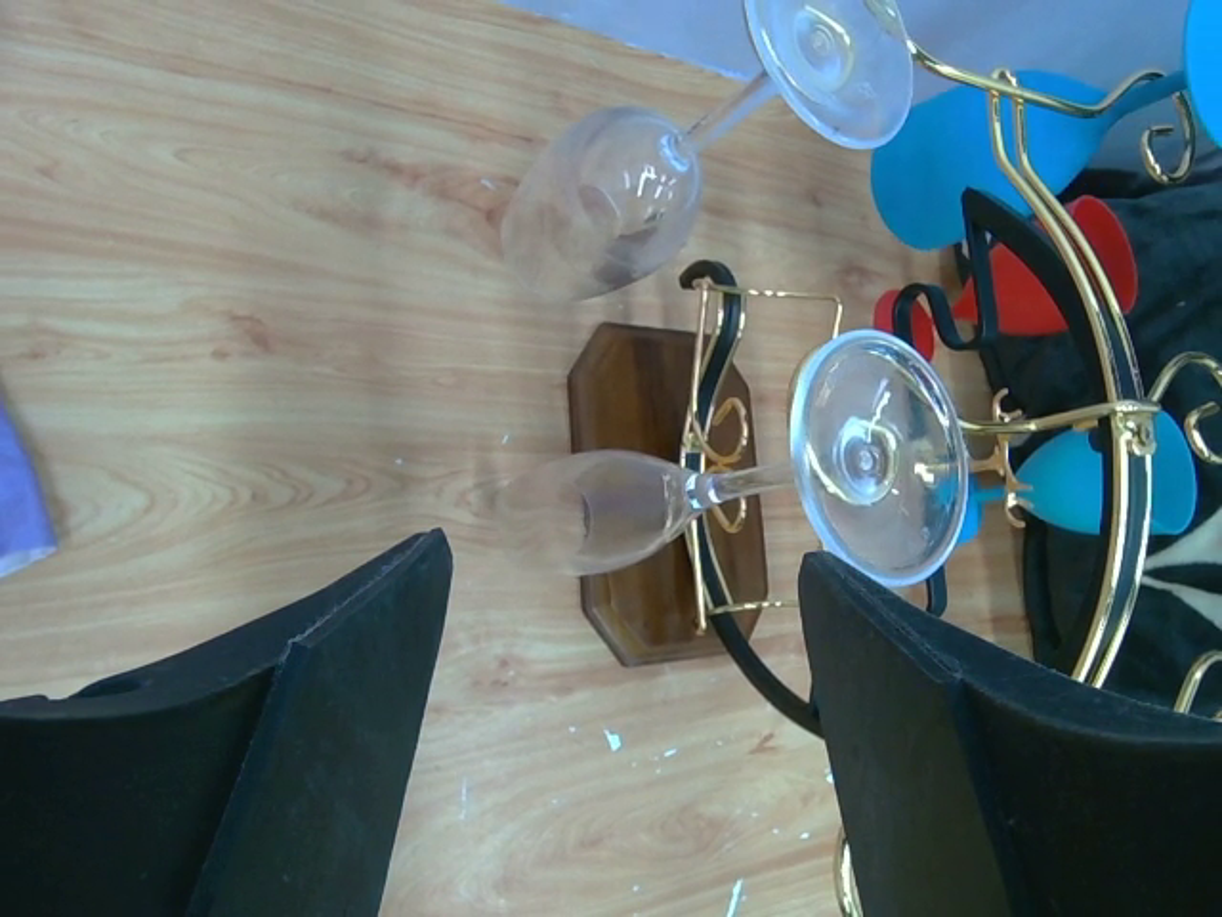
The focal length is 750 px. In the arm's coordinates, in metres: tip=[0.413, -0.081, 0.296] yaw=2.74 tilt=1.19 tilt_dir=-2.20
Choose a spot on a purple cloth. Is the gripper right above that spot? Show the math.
Purple cloth: at (27, 535)
Where the gripper would land: (364, 614)
Gap right in the image ≈ -0.141 m
Gap up in the image ≈ 0.024 m
Image right, in the arm's axes = (cos(yaw), sin(yaw)) = (cos(2.74), sin(2.74)) = (-0.920, 0.391)
Image up, in the arm's axes = (-sin(yaw), cos(yaw)) = (-0.391, -0.920)
Move = gap right × image right + gap up × image up = -0.141 × (-0.920, 0.391) + 0.024 × (-0.391, -0.920) = (0.120, -0.077) m
Target = tip + move = (0.413, -0.081) + (0.120, -0.077) = (0.533, -0.158) m
Distance to move = √(0.120² + (-0.077)²) = 0.143 m
Lined up (within 0.02 m)? 0.143 ≥ 0.02, so no
